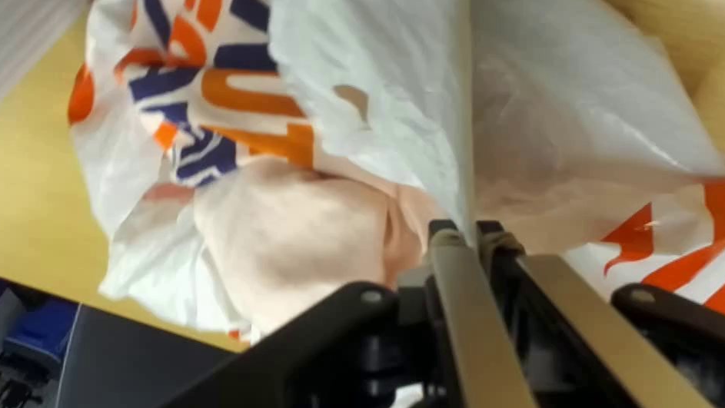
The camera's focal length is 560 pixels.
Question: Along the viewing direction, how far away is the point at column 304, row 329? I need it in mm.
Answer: 108 millimetres

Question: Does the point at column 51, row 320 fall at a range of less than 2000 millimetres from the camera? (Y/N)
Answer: N

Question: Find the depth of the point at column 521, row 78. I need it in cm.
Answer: 22.9 centimetres

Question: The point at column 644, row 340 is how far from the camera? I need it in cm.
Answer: 9.8 centimetres

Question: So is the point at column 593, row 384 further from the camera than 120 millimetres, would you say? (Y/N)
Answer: N

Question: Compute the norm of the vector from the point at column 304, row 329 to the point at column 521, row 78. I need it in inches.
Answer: 6.4 inches

